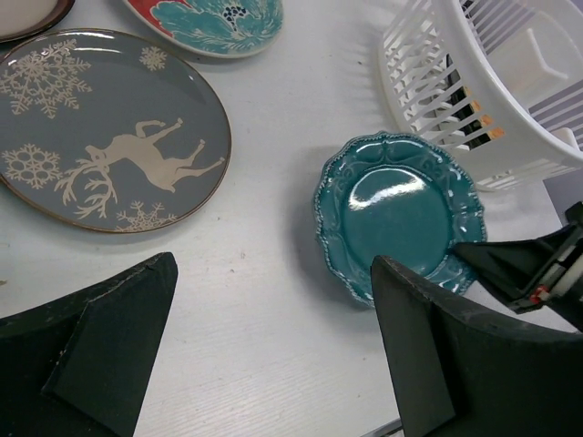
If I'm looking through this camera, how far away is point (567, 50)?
Maybe 62.4 cm.

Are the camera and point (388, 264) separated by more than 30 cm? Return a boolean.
False

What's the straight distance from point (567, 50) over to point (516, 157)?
36.3 cm or so.

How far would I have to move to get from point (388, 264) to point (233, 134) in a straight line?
It comes to 31.7 cm.

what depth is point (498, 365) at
About 5.9 cm.

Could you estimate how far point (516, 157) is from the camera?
Close to 43.4 cm.

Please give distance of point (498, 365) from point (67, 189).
Best guess: 33.2 cm.

